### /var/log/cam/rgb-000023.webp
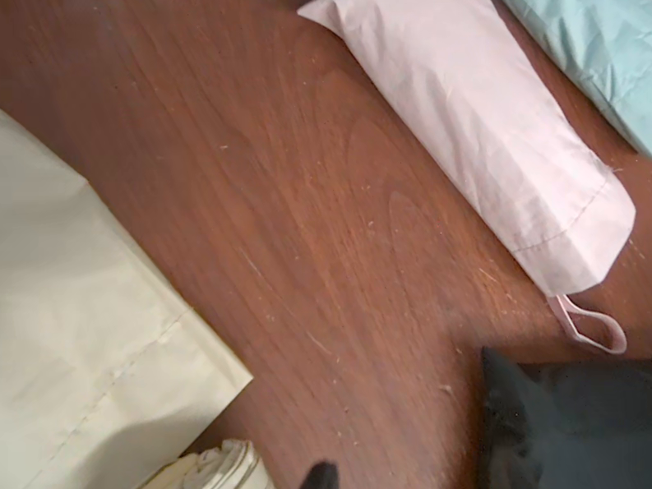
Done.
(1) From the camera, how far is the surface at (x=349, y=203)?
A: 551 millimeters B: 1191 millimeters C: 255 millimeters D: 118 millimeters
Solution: C: 255 millimeters
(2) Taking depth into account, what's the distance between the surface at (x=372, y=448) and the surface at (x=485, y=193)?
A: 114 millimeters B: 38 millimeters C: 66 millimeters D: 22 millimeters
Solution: A: 114 millimeters
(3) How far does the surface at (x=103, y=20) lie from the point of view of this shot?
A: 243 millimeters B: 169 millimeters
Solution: A: 243 millimeters
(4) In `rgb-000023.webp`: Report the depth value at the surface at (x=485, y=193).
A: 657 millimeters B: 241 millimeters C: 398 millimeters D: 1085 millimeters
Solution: B: 241 millimeters
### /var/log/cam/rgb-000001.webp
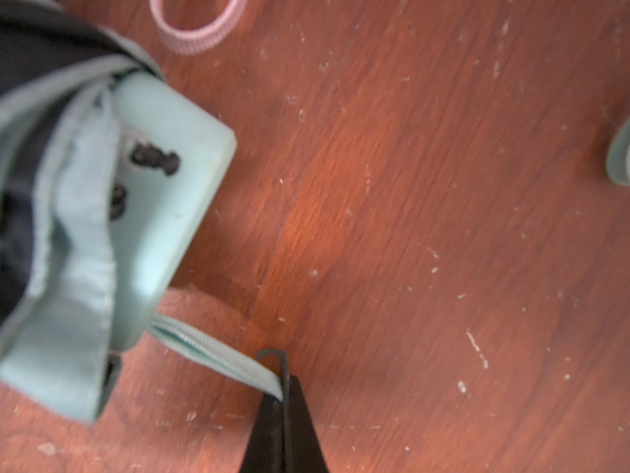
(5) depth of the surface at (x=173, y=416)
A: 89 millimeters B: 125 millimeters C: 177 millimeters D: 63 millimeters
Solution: A: 89 millimeters
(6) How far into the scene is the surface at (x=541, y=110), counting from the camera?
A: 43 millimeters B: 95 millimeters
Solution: B: 95 millimeters
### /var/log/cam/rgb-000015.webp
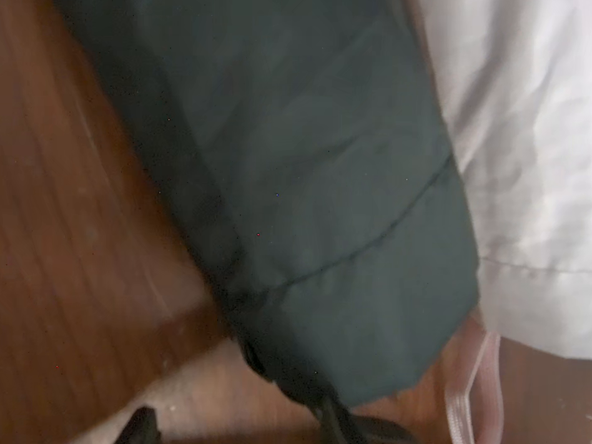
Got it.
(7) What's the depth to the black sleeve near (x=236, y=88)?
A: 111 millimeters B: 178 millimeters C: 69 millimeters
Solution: C: 69 millimeters
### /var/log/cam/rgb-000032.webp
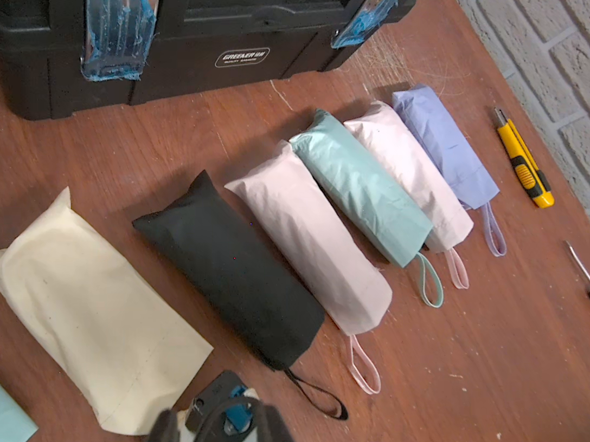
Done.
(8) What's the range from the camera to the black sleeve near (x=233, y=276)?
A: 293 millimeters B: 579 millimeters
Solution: A: 293 millimeters
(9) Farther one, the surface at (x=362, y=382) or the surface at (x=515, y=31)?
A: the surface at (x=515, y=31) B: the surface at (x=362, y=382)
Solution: A: the surface at (x=515, y=31)
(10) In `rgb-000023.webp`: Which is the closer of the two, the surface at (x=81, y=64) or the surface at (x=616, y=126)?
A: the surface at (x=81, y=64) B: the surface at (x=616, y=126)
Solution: A: the surface at (x=81, y=64)
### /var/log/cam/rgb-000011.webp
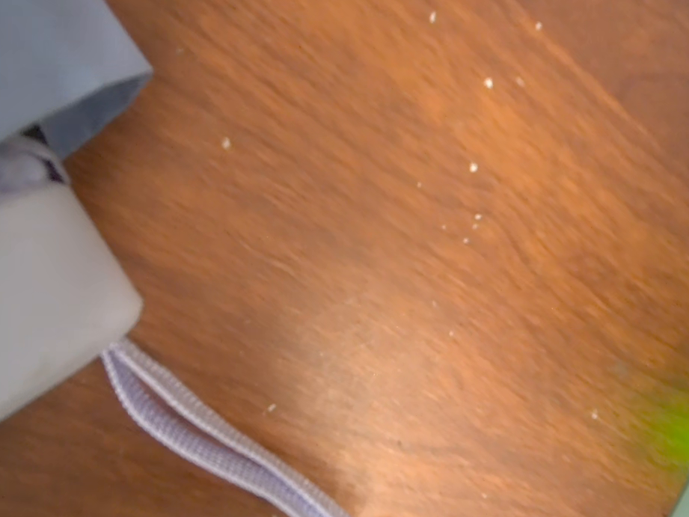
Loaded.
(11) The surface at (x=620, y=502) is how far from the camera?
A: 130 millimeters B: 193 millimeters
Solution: A: 130 millimeters
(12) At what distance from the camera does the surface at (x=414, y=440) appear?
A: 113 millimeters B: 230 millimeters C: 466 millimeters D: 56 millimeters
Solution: A: 113 millimeters
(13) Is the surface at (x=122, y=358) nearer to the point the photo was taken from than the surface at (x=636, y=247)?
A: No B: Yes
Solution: B: Yes
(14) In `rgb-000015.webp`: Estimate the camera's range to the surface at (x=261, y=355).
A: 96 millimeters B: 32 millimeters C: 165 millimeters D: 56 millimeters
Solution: A: 96 millimeters
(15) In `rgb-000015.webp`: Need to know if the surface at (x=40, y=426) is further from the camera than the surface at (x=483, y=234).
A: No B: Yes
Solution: A: No
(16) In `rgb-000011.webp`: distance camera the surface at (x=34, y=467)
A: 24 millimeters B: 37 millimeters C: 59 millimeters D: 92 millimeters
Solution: D: 92 millimeters
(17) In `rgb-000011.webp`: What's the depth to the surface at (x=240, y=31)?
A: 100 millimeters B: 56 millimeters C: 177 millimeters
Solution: A: 100 millimeters
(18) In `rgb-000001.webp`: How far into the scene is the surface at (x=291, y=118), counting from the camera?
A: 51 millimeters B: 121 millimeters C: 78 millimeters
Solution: C: 78 millimeters
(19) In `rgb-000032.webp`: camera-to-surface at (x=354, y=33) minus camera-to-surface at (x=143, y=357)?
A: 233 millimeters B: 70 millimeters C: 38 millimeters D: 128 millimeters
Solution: D: 128 millimeters
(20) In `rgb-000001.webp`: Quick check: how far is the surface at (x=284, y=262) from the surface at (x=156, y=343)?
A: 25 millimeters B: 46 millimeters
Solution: B: 46 millimeters
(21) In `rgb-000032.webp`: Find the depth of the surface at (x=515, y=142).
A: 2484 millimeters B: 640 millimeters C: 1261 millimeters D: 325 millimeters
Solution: B: 640 millimeters
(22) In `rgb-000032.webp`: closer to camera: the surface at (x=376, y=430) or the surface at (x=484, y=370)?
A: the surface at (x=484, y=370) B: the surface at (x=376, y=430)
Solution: B: the surface at (x=376, y=430)
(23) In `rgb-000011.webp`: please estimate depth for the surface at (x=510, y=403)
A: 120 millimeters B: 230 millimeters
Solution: A: 120 millimeters
